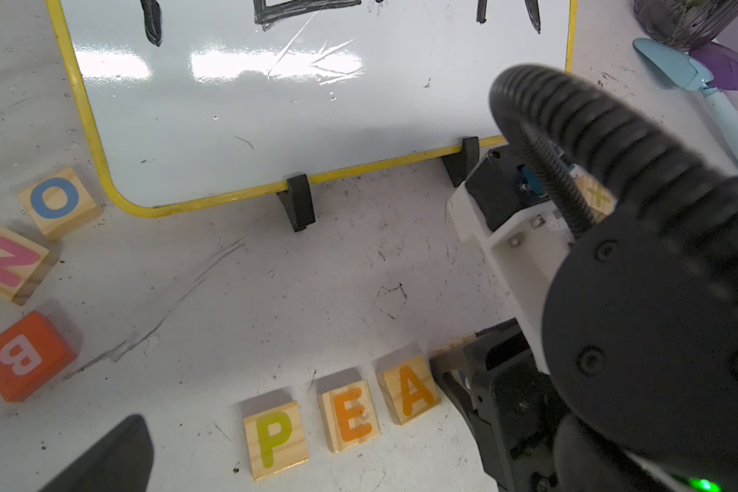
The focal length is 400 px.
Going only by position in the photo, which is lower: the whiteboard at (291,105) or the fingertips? In the photo, the fingertips appear lower than the whiteboard at (291,105).
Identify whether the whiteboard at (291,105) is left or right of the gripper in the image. Left, judging by the image.
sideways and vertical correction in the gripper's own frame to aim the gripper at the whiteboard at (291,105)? It's 1.7 inches left and 1.1 inches up.
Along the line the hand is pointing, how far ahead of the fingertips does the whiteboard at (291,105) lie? Something like 7.6 inches.
